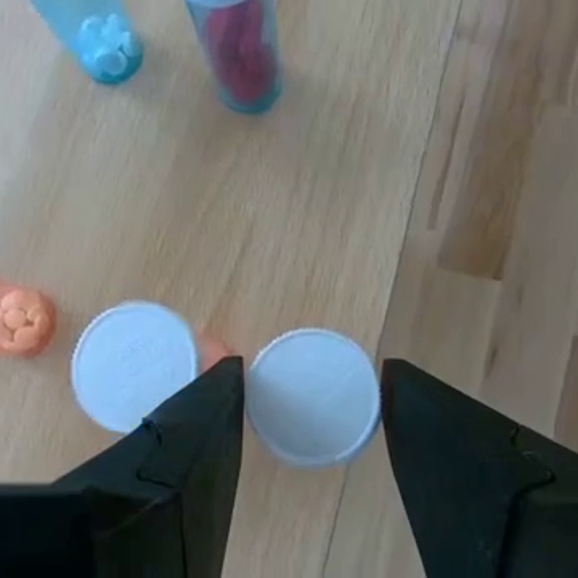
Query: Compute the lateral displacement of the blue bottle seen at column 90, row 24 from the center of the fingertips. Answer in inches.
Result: Just about 2.7 inches to the left.
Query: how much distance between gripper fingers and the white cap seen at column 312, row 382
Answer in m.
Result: 0.015 metres away.
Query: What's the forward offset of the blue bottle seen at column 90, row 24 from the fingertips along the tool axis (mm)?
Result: 83 millimetres from the fingertips.
